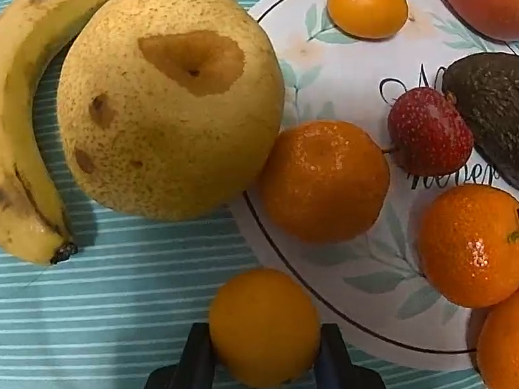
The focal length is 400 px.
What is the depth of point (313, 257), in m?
0.141
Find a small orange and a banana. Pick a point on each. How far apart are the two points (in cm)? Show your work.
Small orange: pixel (264, 327), depth ~ 10.5 cm
Banana: pixel (8, 121), depth ~ 11.0 cm
Gap in the image plane ~ 10.6 cm
Depth gap = 11.0 - 10.5 = 0.5 cm
Distance = sqrt(gap in the image plane**2 + depth gap**2) = sqrt(10.6**2 + 0.5**2) = 10.6 cm
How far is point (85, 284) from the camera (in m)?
0.128
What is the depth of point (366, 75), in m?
0.163
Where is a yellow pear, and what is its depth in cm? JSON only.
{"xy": [167, 98], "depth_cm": 8.8}
